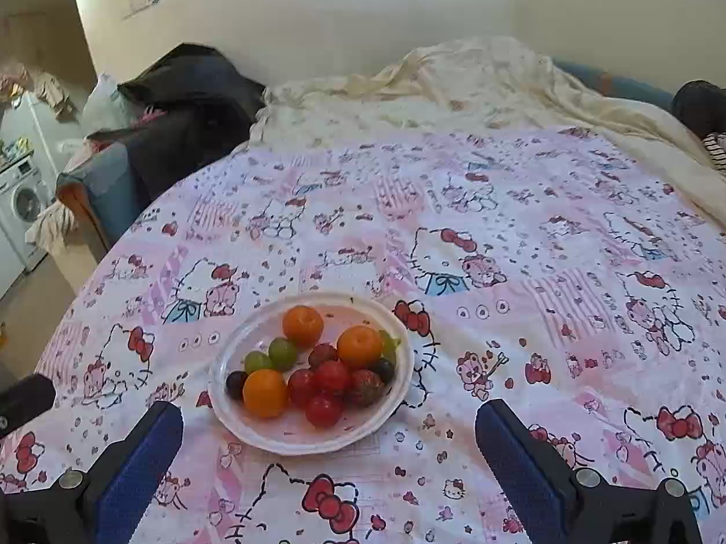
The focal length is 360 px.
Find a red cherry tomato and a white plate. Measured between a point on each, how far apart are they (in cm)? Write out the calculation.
Red cherry tomato: at (325, 409), depth ≈ 29.6 cm
White plate: at (286, 435), depth ≈ 29.6 cm
Offset in the image plane ≈ 4.2 cm
Depth offset = 29.6 - 29.6 = 0.0 cm
Total distance = sqrt(offset in the image plane^2 + depth offset^2) = sqrt(4.2^2 + 0.0^2) = 4.2 cm
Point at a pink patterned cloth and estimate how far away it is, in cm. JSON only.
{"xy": [553, 280], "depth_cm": 34.6}
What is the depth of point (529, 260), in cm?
38.6
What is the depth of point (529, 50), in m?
1.00
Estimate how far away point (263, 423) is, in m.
0.31
